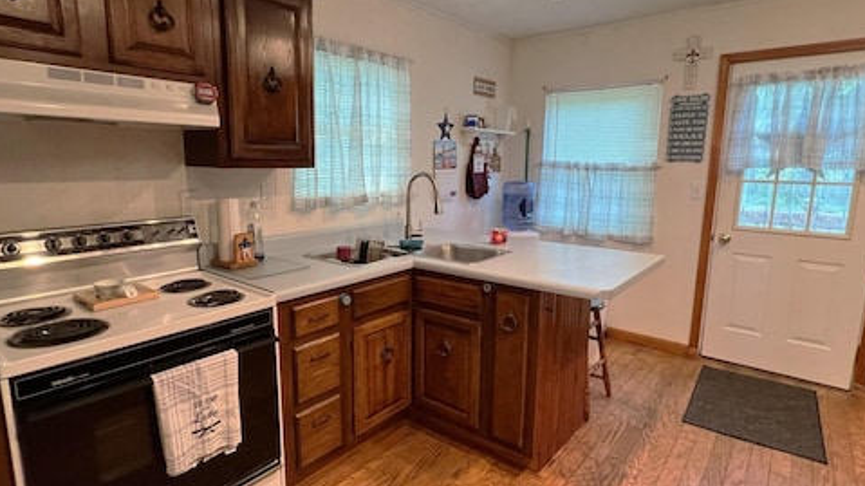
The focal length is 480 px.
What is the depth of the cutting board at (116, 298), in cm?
165.9
